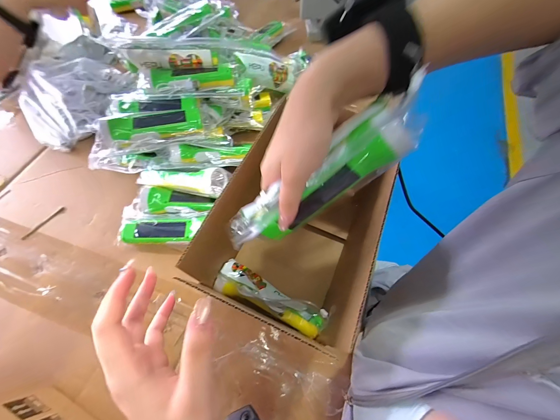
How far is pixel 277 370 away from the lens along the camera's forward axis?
36.8 cm

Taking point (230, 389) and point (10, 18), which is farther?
point (10, 18)

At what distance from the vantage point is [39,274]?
429mm

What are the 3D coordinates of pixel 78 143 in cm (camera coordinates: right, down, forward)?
(-46.5, -15.4, 55.5)

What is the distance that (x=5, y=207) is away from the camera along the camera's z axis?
1.624 feet

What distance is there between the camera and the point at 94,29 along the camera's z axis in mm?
704

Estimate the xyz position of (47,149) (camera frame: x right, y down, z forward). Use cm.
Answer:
(-53.8, -13.9, 55.6)

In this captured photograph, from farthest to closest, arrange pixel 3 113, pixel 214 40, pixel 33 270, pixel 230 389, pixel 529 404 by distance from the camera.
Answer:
pixel 3 113
pixel 214 40
pixel 33 270
pixel 230 389
pixel 529 404

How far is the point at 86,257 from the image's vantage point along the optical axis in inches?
17.04

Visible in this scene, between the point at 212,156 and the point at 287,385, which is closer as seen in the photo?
the point at 287,385

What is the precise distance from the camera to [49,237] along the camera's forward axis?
456 mm

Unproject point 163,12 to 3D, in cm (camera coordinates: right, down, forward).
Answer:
(-25.9, -44.0, 53.4)

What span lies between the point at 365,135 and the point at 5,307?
2.026ft

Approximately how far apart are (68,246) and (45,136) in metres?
0.288

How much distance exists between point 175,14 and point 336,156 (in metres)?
0.543

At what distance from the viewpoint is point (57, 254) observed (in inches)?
17.38

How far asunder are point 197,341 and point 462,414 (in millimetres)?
179

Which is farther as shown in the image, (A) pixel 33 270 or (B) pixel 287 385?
(A) pixel 33 270

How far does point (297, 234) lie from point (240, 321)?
0.173m

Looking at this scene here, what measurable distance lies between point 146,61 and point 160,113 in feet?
0.372

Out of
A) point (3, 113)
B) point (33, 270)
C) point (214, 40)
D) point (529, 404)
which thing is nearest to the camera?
point (529, 404)

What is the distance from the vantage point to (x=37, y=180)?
528 mm

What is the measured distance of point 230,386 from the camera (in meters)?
0.351
